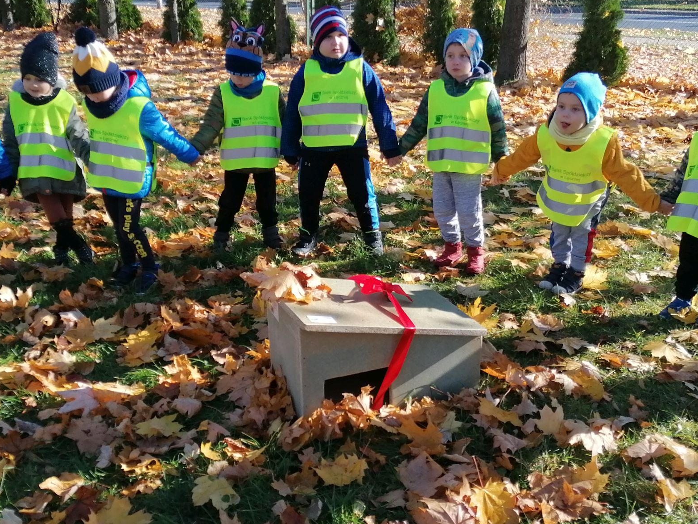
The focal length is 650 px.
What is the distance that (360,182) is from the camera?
5074 millimetres

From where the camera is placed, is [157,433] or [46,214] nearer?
[157,433]

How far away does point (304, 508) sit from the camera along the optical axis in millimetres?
2788

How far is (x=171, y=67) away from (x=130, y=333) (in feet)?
37.6

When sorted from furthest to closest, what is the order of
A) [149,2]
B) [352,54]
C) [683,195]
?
1. [149,2]
2. [352,54]
3. [683,195]

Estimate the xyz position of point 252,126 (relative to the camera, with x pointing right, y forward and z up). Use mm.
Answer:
(-734, 4922, 1033)

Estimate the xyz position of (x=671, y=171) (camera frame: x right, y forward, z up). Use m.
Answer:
(3.68, 7.42, 1.03)

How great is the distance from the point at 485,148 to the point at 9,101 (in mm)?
3484

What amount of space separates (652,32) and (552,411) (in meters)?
22.2

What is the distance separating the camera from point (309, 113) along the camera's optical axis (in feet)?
16.0

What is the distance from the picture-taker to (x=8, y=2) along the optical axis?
20.6 meters

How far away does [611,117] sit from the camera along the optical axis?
1003 cm

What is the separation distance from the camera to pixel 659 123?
380 inches

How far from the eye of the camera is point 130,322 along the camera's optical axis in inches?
167

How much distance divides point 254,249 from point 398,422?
8.14 feet

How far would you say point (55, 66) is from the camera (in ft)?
15.2

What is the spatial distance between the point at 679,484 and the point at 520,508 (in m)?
0.74

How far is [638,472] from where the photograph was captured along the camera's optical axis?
2965mm

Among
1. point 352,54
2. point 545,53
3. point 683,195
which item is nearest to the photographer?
point 683,195

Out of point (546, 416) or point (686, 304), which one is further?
point (686, 304)

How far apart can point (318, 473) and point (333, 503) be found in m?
0.16

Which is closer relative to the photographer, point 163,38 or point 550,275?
point 550,275

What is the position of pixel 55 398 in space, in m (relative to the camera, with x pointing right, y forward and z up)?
(-1.61, 3.53, -0.75)
